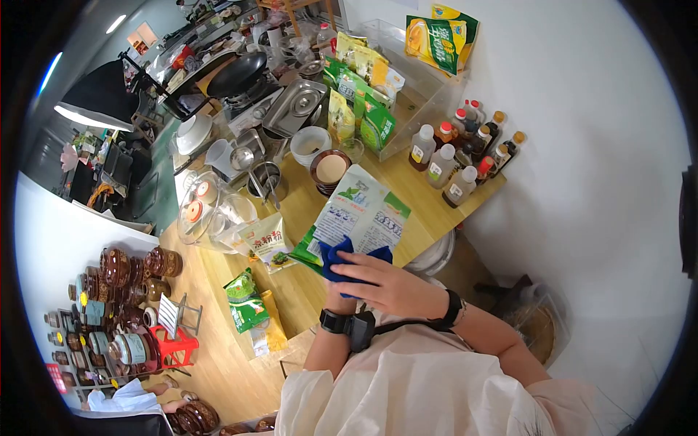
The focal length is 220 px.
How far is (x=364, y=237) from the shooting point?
14.08 inches

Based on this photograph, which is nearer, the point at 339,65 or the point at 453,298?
the point at 453,298

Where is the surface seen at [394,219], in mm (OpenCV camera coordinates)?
(64, -5, 388)

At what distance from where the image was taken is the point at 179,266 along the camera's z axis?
1605mm

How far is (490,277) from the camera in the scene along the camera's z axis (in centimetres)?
122.5

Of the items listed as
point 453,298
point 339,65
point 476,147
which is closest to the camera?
point 453,298

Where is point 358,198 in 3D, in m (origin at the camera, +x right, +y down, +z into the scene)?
(0.002, -0.041, 0.378)

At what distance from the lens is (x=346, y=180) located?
15.72 inches

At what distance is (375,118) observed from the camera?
65.5 centimetres

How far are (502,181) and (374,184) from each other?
0.638m

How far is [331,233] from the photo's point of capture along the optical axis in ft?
1.128

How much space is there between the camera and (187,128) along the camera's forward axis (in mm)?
769

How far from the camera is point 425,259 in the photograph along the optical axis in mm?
1107

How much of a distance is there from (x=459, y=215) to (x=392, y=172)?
0.917ft

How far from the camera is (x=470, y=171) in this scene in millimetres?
530

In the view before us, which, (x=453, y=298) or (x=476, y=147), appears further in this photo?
(x=476, y=147)

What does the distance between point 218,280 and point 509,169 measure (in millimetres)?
1200

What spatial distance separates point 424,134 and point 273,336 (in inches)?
30.82

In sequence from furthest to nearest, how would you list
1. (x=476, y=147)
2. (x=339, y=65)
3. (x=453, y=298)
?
(x=339, y=65), (x=476, y=147), (x=453, y=298)

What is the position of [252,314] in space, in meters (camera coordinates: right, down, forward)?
(-0.348, 0.307, 0.640)

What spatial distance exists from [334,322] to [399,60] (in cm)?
89.5

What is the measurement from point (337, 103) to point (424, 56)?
35.0cm
